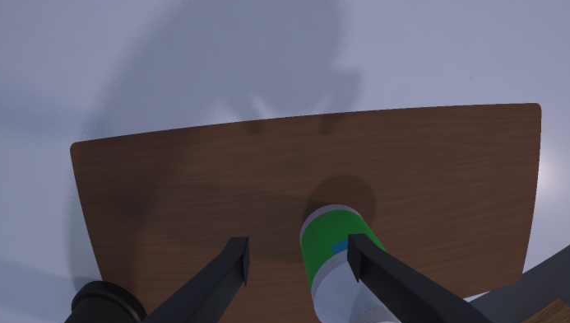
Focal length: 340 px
The spot at column 477, row 152 sits 303 mm from the camera.
From the lens, the bottle at column 340, row 284 is about 197 mm away.
In this image, the depth of the spot at column 144, row 91 is roughly 274 mm.
